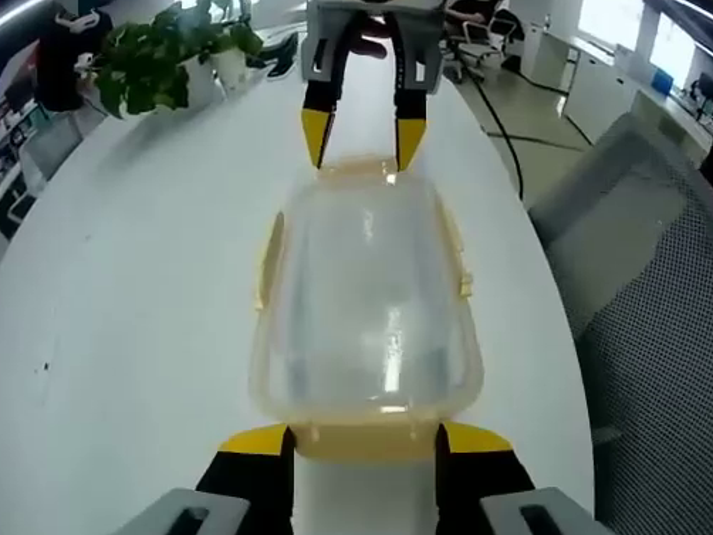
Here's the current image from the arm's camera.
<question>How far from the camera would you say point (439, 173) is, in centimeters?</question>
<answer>About 33.5cm from the camera.</answer>
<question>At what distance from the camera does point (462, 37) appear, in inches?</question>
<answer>Close to 85.9in.</answer>
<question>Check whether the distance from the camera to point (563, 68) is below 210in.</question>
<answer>yep</answer>
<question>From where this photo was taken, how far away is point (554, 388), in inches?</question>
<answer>That's 7.2in.</answer>
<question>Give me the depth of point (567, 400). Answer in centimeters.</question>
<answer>The camera is 17.5cm from point (567, 400).</answer>
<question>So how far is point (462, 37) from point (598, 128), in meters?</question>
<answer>My estimate is 1.548m.</answer>
